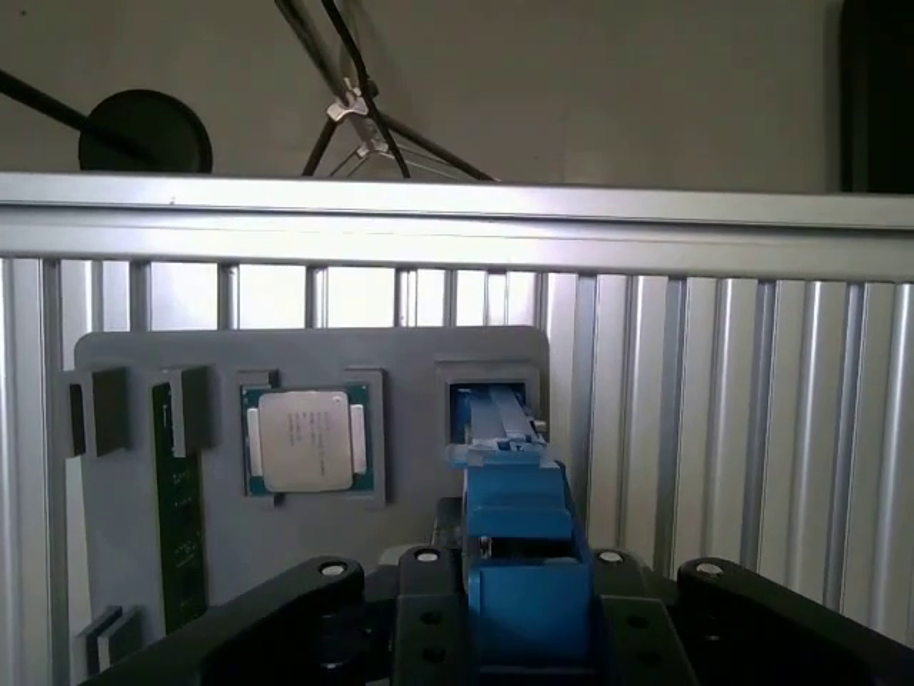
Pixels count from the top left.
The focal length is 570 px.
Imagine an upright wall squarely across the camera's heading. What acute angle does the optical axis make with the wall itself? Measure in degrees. 2°
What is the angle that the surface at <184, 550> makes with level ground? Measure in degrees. 79°
